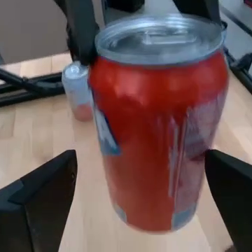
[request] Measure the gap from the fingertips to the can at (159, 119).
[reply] 1.3 inches
